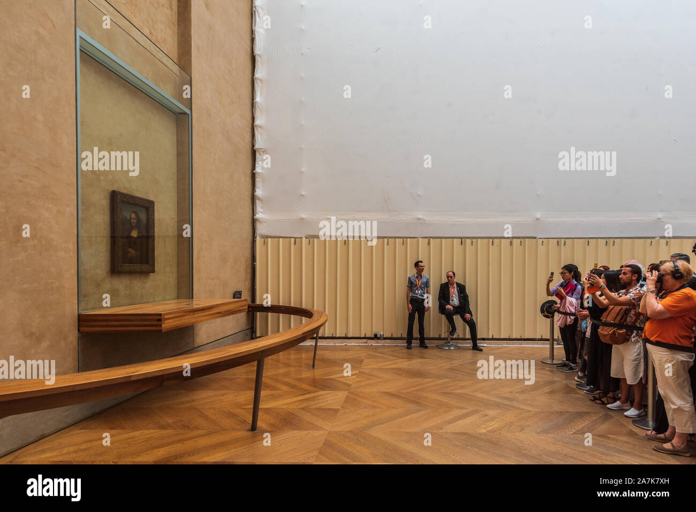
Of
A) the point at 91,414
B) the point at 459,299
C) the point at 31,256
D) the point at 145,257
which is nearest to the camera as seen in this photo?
the point at 31,256

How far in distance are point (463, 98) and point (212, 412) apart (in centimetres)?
742

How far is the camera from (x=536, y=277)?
845 centimetres

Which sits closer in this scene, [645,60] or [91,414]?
[91,414]

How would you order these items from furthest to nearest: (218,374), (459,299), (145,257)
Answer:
(459,299), (218,374), (145,257)

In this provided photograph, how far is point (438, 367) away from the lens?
6.49 metres

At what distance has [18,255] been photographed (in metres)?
3.37

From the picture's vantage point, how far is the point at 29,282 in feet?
11.4

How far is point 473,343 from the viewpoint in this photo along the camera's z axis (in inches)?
315

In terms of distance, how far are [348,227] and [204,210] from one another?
3.06 metres

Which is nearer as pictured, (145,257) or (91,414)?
(91,414)

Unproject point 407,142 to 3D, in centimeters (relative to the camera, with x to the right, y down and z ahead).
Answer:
(121, -233, 868)

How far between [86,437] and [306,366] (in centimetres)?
324

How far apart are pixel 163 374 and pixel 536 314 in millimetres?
7464

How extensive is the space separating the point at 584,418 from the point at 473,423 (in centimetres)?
114

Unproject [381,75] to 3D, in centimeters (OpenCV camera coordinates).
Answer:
(69, -370, 869)

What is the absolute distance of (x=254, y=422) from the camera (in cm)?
383

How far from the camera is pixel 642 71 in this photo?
845cm

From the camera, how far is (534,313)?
27.8ft

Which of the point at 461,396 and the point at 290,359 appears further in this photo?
the point at 290,359

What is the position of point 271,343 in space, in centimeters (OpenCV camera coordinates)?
(-69, 79, 384)

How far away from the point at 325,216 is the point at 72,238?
529 cm

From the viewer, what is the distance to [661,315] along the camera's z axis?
3.40m
